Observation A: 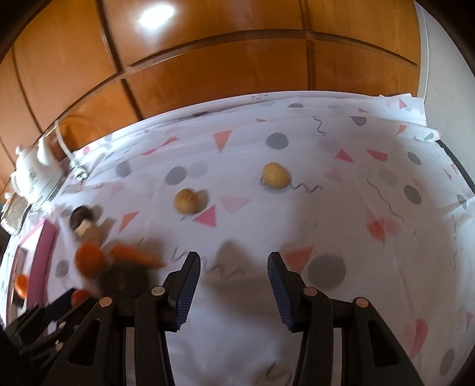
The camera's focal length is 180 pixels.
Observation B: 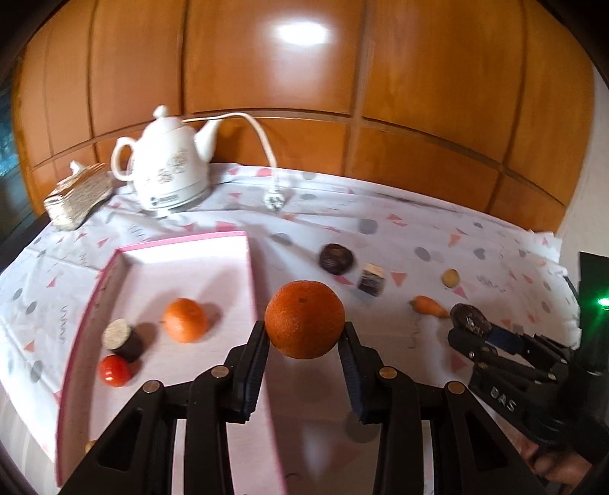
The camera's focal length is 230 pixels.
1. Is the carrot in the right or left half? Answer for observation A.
left
